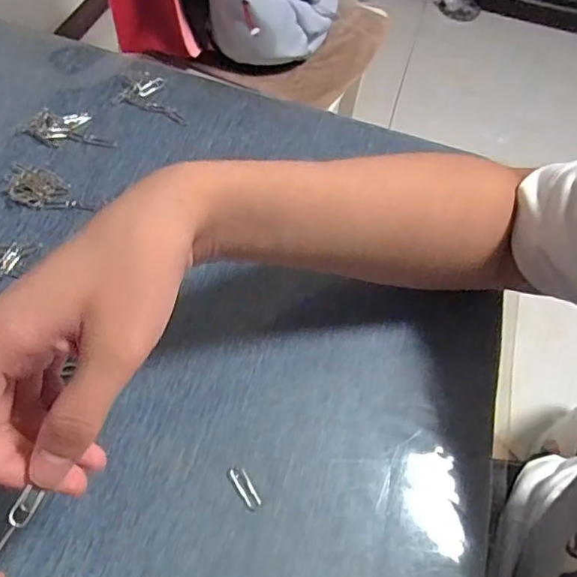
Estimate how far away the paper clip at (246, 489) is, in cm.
32.5
